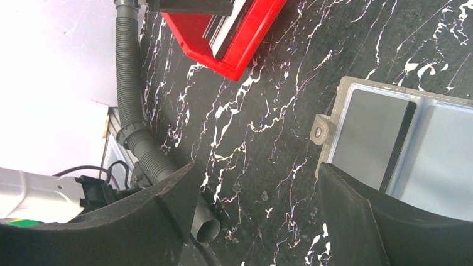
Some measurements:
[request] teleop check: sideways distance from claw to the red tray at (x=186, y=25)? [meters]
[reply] Estimate: 0.089 meters left.
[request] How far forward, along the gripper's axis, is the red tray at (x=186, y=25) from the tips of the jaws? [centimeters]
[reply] Roughly 23.9 centimeters ahead of the tips.
